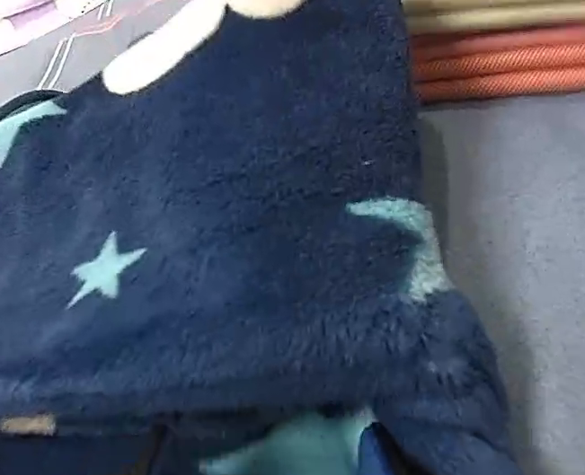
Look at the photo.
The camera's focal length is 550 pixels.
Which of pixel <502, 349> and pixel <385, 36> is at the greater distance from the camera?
pixel <385, 36>

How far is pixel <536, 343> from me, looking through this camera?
136 mm

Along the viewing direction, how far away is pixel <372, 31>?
170 mm

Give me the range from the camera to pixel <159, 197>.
157 mm

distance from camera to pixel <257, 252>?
133 mm

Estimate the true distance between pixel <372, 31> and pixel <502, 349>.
105 mm

